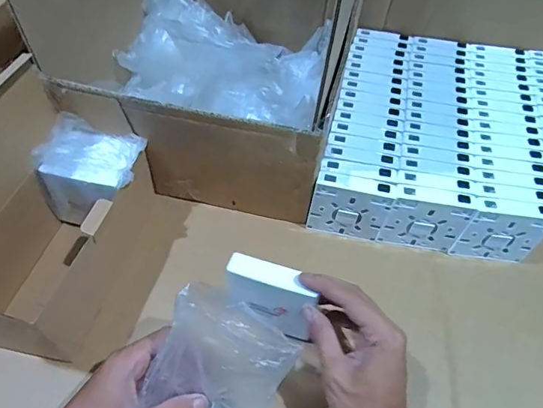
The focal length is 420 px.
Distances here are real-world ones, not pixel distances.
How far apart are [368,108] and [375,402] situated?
0.346 meters

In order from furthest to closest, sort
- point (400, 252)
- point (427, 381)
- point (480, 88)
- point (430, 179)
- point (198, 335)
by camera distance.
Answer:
point (480, 88), point (400, 252), point (430, 179), point (427, 381), point (198, 335)

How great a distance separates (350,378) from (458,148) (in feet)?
1.008

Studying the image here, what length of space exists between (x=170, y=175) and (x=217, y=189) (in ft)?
0.189

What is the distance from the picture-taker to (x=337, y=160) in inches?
18.40

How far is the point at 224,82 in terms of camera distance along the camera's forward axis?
1.878 feet

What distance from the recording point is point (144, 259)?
0.473 metres

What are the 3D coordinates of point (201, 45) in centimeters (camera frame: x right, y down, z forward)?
(-8.9, -20.0, 52.5)

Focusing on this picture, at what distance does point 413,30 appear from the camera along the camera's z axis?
0.623m

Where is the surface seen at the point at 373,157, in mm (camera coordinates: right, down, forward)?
(116, -53, 476)

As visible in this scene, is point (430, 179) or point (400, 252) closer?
point (430, 179)

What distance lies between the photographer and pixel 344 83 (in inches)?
21.76

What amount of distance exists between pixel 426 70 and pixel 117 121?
16.29 inches

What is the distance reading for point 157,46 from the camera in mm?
591

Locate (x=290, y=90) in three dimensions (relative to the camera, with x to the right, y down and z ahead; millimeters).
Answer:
(25, -152, 557)

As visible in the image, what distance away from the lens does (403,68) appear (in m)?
0.577

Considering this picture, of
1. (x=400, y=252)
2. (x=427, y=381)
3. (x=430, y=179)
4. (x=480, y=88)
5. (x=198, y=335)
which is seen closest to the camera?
(x=198, y=335)

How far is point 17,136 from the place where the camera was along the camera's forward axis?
1.298ft

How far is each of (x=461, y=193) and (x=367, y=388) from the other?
0.788 ft

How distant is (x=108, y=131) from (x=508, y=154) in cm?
45.5

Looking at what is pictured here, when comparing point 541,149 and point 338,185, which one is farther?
point 541,149

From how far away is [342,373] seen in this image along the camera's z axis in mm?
329

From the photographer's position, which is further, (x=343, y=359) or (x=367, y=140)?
(x=367, y=140)
